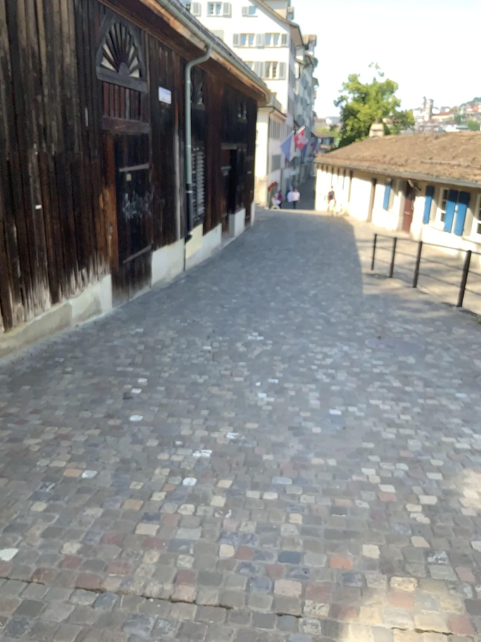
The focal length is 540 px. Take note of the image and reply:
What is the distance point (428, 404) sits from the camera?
14.8 ft

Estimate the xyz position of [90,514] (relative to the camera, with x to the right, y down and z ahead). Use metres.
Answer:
(-0.76, 0.98, 2.72)

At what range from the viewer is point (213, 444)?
359 cm

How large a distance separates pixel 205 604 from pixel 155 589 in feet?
0.74

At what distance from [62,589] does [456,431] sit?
289cm

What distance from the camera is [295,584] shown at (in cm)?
222

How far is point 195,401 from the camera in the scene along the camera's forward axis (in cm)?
439

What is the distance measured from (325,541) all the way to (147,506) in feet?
3.04

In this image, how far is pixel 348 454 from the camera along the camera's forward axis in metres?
3.49

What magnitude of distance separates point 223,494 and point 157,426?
1.07 m

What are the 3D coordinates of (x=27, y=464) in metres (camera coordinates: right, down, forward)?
(-1.28, 0.87, 3.23)

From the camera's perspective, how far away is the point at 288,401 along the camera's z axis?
14.6 ft

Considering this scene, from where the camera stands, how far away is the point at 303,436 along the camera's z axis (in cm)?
375

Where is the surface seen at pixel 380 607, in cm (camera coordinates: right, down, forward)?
(54, 112, 210)

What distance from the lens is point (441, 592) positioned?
220cm

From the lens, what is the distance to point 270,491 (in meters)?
2.96
